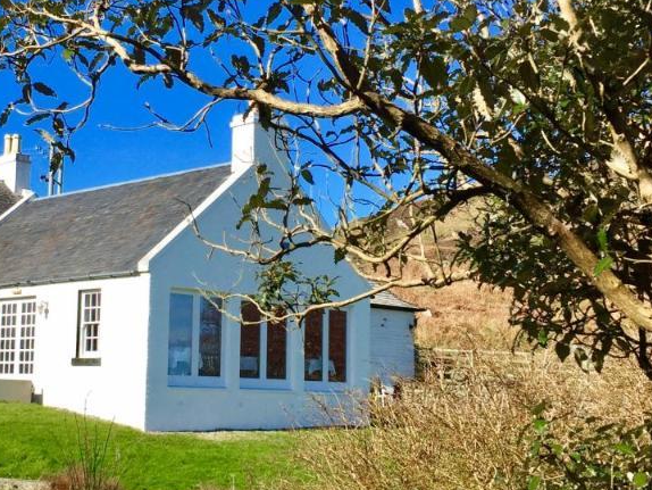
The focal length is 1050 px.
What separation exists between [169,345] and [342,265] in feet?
19.5

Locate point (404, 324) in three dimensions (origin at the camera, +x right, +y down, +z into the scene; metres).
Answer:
(2.32, 2.38, 32.08)

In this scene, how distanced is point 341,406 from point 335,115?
1011 centimetres

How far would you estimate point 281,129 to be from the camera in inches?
152

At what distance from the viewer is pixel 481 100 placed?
145 inches

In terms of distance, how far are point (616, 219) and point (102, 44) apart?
6.32 feet

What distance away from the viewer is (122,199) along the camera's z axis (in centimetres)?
2886

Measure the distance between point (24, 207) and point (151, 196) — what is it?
23.9 feet

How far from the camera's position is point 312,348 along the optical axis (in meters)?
26.8

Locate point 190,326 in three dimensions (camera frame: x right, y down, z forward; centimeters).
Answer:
(-316, 191, 2434)

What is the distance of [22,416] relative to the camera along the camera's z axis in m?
22.0

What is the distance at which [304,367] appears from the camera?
1047 inches

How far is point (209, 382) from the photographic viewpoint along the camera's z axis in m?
24.5

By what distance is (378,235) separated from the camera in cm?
423

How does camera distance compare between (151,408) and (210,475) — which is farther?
(151,408)

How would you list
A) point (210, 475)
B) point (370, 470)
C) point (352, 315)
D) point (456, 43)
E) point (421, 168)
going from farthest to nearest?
1. point (352, 315)
2. point (210, 475)
3. point (370, 470)
4. point (421, 168)
5. point (456, 43)

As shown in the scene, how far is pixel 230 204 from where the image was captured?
25285 mm

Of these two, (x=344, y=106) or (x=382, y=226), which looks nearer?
(x=344, y=106)

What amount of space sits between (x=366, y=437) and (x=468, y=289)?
38.2 m

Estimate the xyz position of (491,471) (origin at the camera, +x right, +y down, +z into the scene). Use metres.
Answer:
(1.55, 2.15, 10.33)

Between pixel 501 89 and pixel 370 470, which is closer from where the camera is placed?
pixel 501 89

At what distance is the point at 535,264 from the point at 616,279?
89 centimetres

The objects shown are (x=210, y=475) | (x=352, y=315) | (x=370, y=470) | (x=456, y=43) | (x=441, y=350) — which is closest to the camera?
(x=456, y=43)
